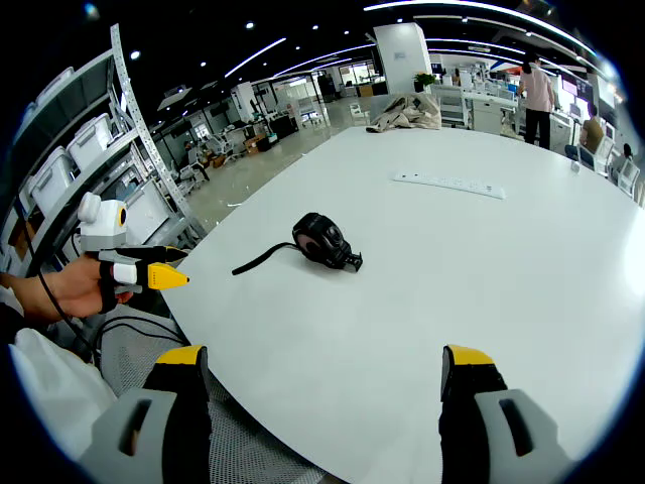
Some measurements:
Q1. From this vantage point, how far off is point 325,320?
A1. 29.6 centimeters

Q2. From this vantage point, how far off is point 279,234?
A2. 47.9 centimeters

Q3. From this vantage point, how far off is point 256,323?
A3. 32.0 centimeters

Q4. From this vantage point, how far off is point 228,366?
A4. 27.1 centimeters

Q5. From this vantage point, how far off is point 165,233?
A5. 85.4 centimeters

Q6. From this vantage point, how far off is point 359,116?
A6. 437.2 centimeters

